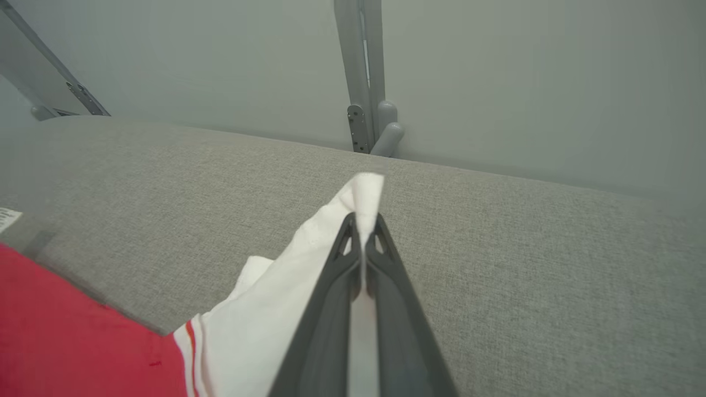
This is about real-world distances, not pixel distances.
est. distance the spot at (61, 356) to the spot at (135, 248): 8.2 cm
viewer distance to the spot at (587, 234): 20.0 cm
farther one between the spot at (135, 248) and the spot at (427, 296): the spot at (135, 248)
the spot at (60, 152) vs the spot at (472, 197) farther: the spot at (60, 152)
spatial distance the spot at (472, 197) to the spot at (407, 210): 5.8 cm
